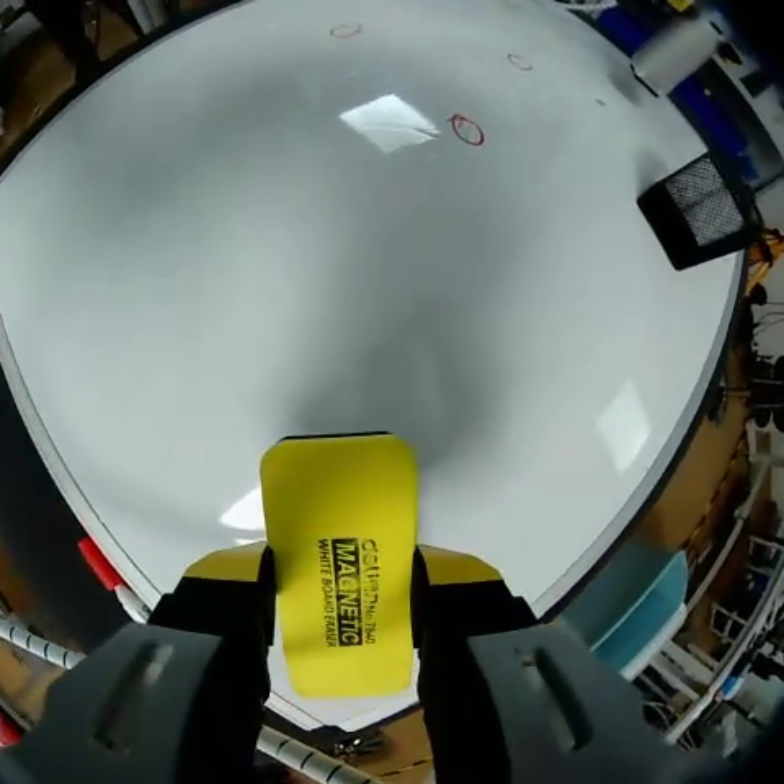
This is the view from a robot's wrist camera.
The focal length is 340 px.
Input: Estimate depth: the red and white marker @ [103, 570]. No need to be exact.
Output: 159 millimeters
